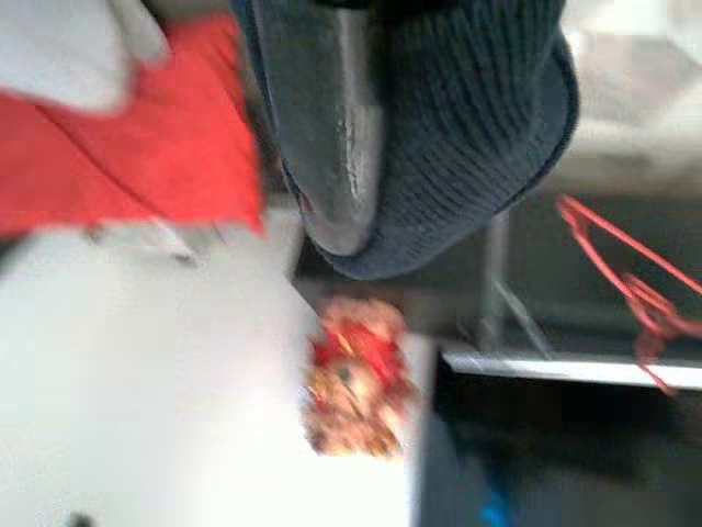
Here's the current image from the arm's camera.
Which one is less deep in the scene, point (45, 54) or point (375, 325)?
The nearer one is point (45, 54).

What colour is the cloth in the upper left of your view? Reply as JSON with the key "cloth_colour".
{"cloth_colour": "red"}

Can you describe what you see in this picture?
A dark, ribbed, fabric-like item is close to the camera at the top, above a blurry scene with a white surface, some cloth, a small colourful ornament and thin red wire-like pieces.

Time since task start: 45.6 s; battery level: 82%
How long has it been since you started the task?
It has been 45.6 s since I started the task.

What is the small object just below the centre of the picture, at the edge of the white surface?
It looks like a small red and tan figurine with gold-coloured details.

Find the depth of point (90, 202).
It's 87.4 cm away.

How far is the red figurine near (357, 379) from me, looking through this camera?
109.7 cm or so.

